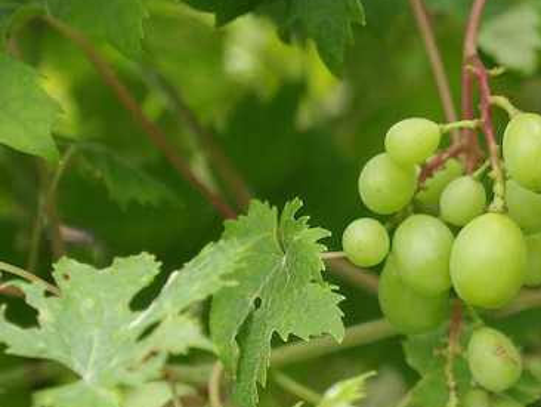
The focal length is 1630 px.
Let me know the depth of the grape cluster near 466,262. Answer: About 331 mm
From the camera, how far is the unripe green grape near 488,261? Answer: About 330 mm
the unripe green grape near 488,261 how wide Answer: About 15 mm
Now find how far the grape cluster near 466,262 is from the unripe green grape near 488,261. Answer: About 5 mm
